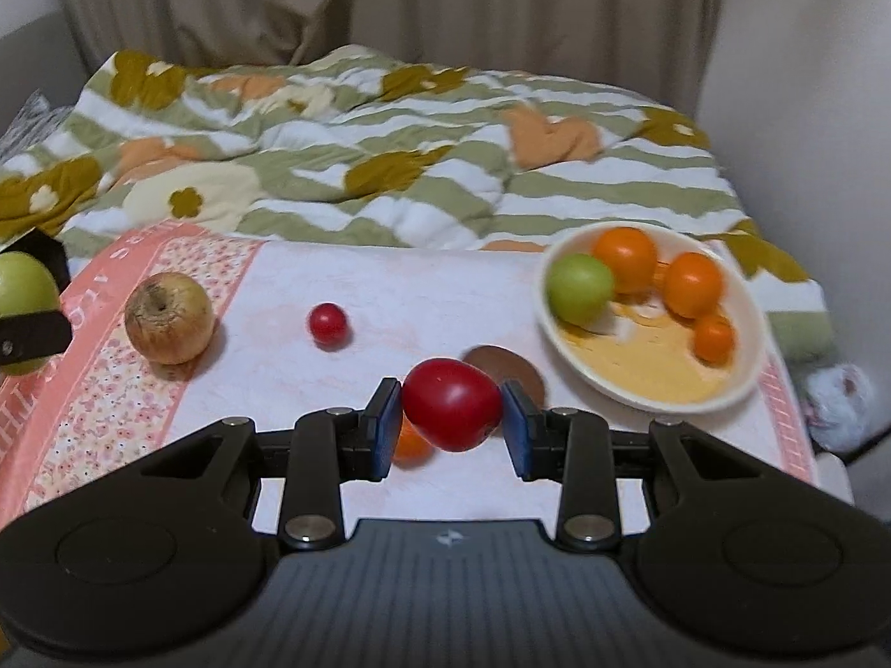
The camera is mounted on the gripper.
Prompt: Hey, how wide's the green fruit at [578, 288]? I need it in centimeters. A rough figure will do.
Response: about 5cm

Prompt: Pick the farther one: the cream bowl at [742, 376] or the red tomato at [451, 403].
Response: the cream bowl

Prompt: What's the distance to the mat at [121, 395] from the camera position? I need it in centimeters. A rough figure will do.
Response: about 30cm

